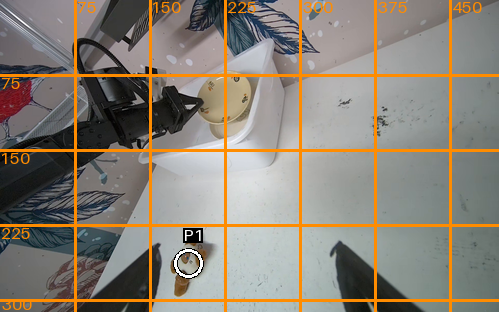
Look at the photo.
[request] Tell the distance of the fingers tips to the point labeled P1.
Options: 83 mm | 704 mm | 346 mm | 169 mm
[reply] 346 mm
